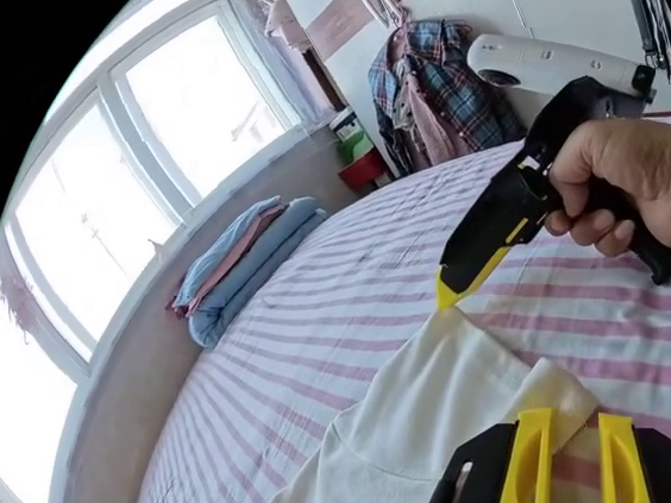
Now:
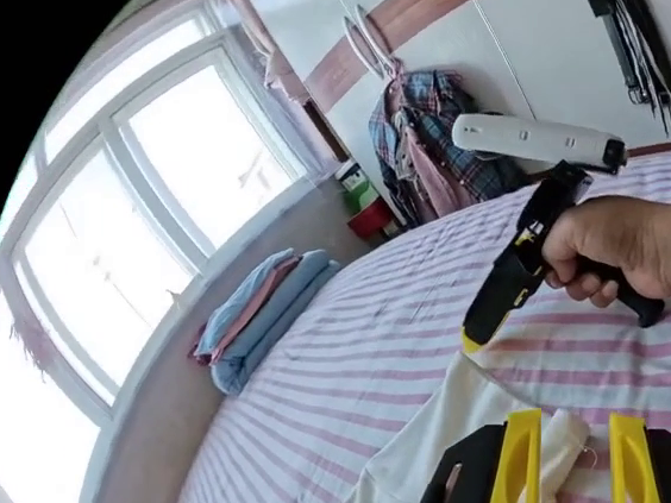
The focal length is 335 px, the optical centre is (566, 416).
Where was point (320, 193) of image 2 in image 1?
[313, 142]
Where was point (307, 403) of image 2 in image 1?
[280, 352]
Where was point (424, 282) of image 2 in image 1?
[413, 227]
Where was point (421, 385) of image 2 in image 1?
[400, 331]
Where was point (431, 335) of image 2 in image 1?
[416, 280]
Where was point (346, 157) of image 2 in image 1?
[343, 107]
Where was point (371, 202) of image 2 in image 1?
[365, 153]
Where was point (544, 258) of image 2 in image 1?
[551, 181]
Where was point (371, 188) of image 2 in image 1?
[366, 138]
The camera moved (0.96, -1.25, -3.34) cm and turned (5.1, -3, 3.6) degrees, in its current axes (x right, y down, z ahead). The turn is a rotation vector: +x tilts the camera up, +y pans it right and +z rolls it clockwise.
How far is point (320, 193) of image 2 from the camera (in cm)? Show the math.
In image 1: (313, 142)
Lens distortion: too large to triangulate
Depth by eye ≈ 117.8 cm
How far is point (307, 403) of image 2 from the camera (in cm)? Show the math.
In image 1: (280, 352)
Lens distortion: too large to triangulate
Depth by eye ≈ 46.4 cm
